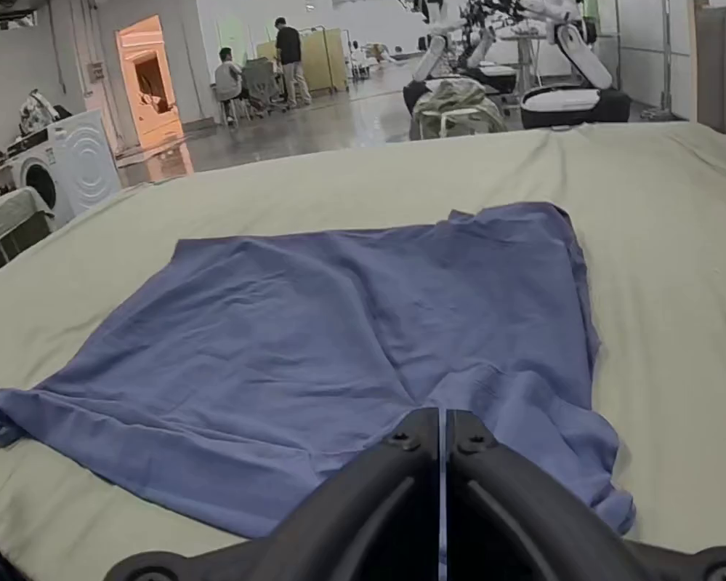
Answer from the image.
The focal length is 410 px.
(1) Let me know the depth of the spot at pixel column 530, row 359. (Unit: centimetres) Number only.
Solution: 31.1
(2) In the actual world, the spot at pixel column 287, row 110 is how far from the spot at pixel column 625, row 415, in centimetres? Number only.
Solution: 721.8
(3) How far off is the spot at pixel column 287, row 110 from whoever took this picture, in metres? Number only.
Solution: 6.577
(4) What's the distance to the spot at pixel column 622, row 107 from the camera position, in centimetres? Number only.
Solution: 205.1
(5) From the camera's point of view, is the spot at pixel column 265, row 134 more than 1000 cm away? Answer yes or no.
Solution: no
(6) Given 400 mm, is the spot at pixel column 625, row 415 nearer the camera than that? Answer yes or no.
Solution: yes
